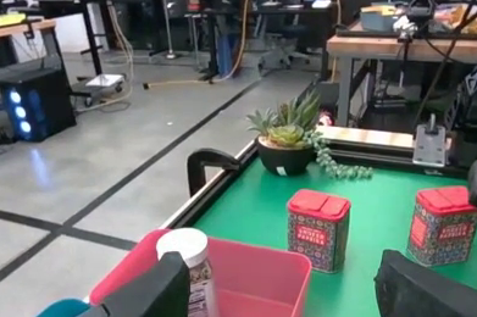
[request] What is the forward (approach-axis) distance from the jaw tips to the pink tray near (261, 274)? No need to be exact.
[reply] 29cm.
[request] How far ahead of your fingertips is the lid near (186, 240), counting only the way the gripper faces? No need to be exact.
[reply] 24cm.
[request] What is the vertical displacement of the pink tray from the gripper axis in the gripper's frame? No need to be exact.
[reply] Down by 17cm.
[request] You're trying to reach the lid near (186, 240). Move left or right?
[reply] Left.
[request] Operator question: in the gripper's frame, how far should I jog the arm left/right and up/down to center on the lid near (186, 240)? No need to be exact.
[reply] Left by 7cm, down by 11cm.
